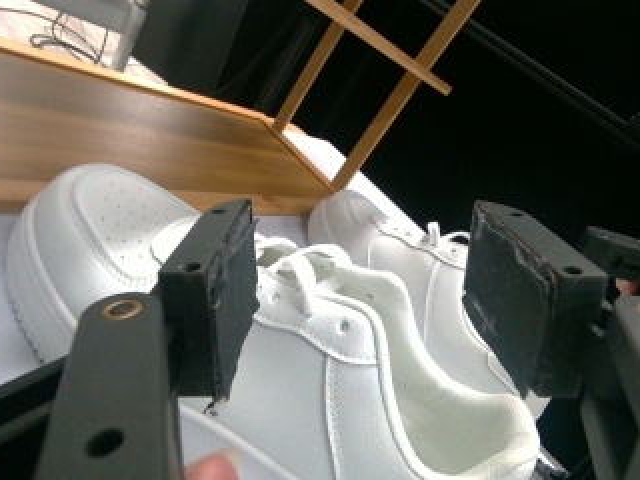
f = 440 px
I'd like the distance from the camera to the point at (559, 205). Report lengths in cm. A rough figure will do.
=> 119 cm.
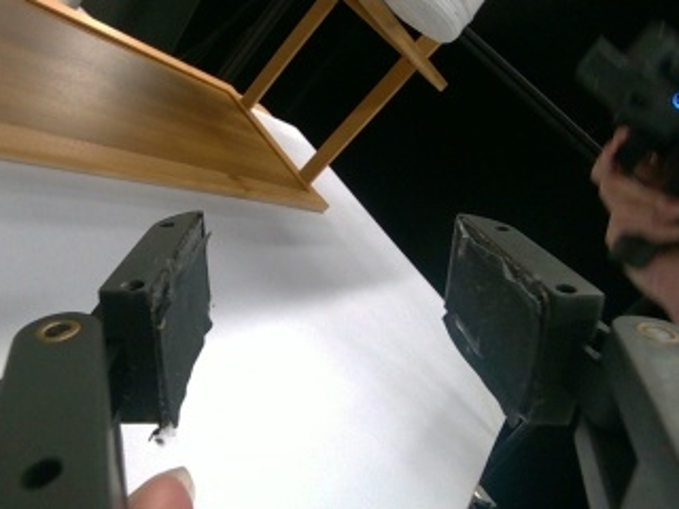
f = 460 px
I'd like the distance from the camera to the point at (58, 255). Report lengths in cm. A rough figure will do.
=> 21 cm.
